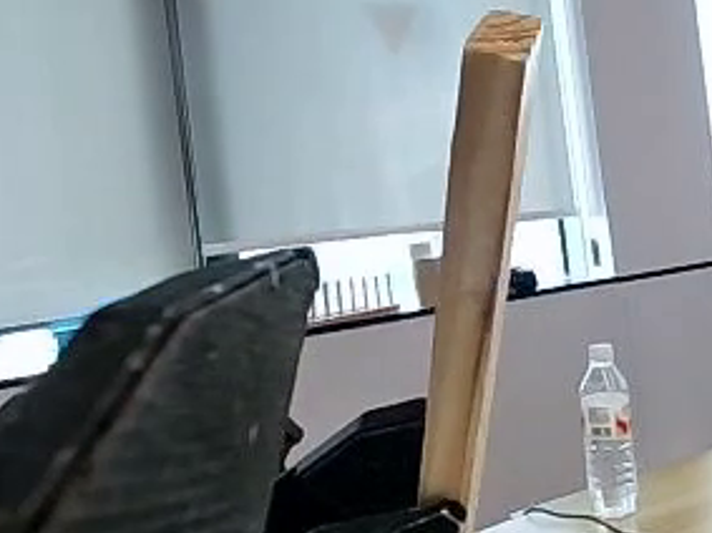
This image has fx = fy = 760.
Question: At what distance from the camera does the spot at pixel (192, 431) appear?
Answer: 7.7cm.

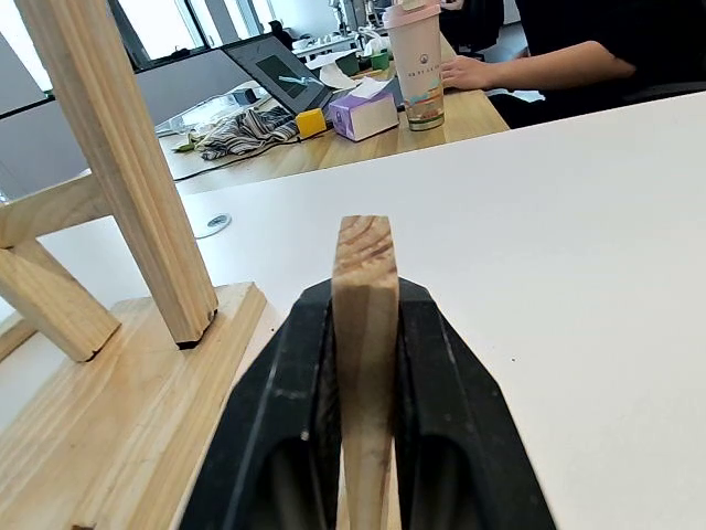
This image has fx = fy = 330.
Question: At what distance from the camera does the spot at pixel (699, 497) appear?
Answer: 12.9cm.

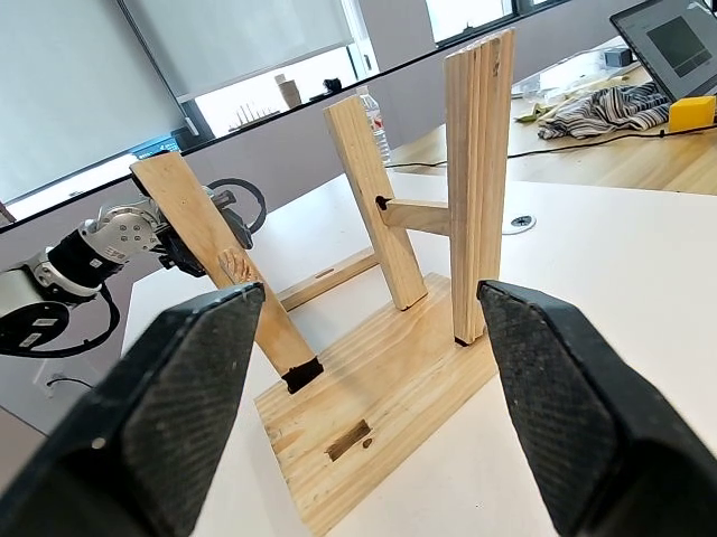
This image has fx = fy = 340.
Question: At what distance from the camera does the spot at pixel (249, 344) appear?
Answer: 9.2cm.

